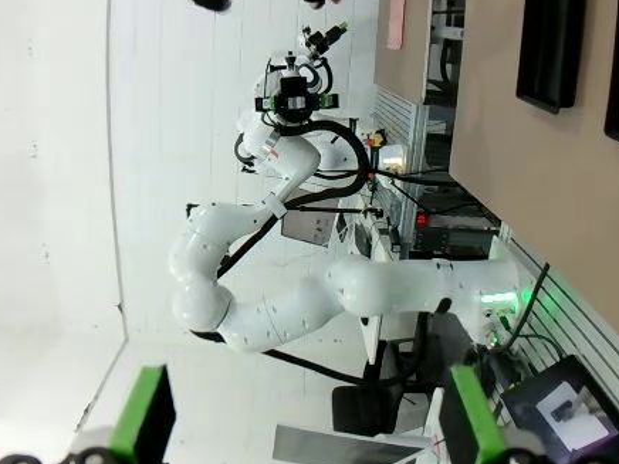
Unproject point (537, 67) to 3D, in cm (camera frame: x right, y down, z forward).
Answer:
(33.8, -24.3, 67.3)

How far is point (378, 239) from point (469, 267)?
50.03 inches

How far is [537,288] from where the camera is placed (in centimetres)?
84.6

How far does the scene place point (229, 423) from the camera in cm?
315.9

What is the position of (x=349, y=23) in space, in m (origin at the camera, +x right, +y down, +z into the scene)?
(0.280, -1.420, 3.255)

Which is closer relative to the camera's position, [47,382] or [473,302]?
[473,302]

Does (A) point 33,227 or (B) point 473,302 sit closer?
(B) point 473,302

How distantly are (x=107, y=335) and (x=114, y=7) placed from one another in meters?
2.509

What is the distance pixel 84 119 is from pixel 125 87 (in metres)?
0.374

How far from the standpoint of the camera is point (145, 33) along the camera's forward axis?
313.9cm

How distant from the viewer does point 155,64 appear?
3.214 metres

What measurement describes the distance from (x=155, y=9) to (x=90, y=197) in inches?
55.79

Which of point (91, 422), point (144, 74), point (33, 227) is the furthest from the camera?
point (33, 227)

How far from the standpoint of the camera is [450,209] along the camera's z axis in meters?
2.370

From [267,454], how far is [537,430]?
256.1 cm

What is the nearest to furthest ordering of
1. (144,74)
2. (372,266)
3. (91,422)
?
(372,266), (91,422), (144,74)

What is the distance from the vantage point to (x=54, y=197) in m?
3.404

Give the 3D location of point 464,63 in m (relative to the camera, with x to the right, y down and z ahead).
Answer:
(0.330, -0.357, 1.001)

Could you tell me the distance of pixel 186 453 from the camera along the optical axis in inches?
112.04

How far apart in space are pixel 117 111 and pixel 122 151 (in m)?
0.285

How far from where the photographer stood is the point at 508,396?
779 mm

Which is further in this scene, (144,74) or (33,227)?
(33,227)

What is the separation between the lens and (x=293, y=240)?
355.7 centimetres
